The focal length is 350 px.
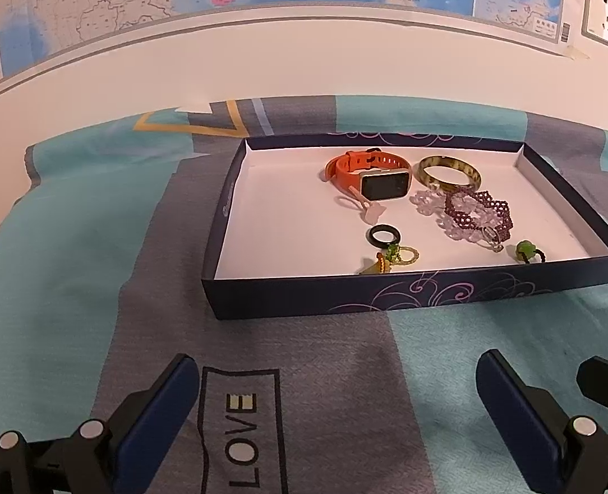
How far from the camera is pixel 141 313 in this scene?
0.195m

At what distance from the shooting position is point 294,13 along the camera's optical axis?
0.313 meters

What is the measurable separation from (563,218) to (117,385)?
368mm

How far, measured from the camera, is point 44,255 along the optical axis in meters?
0.243

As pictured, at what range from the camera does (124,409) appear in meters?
0.077

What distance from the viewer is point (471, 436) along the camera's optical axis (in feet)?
0.426

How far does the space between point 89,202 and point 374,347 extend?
309mm

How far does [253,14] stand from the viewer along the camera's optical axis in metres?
0.312

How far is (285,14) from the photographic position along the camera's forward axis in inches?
12.35

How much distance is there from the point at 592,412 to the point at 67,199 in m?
0.490

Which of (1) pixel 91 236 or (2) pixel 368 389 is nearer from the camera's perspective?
(2) pixel 368 389

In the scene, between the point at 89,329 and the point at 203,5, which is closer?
the point at 89,329

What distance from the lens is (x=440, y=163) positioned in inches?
12.60

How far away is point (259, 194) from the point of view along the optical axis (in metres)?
0.286

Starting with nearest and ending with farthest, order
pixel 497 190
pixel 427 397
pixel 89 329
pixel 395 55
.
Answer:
pixel 427 397
pixel 89 329
pixel 497 190
pixel 395 55

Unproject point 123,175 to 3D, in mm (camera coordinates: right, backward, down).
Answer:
(-205, -347, -81)

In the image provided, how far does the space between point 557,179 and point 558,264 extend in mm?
147

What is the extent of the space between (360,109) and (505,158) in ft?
0.563

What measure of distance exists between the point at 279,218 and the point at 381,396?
0.496 ft

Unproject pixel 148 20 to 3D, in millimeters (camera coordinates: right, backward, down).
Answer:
(-184, -304, -259)

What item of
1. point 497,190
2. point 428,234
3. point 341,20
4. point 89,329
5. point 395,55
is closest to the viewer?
point 89,329

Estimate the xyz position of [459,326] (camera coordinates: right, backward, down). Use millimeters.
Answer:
(89, -180, 46)

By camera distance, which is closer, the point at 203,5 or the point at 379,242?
the point at 379,242
